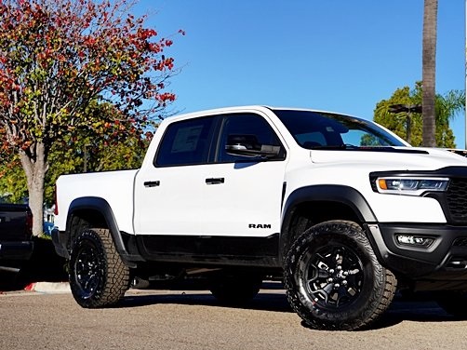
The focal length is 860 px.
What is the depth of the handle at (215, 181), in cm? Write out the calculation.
Opposite edges: (205, 181), (224, 180)
Actual span ≈ 17.9 cm
Span in the image = √((224 - 205)² + (181 - 180)²) = 19 px
Distance = focal length × actual span / span in the image = 860 × 17.9 / 19 = 810.2 cm
